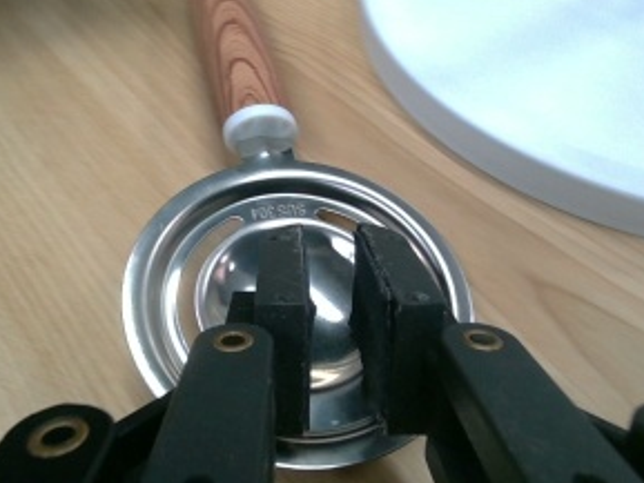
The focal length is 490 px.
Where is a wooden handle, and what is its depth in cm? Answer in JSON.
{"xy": [239, 65], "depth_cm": 13.4}
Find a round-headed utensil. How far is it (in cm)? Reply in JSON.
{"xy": [192, 261], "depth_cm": 10.8}
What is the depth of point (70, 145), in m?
0.149
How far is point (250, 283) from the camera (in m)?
0.102
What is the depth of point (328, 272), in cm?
10.5
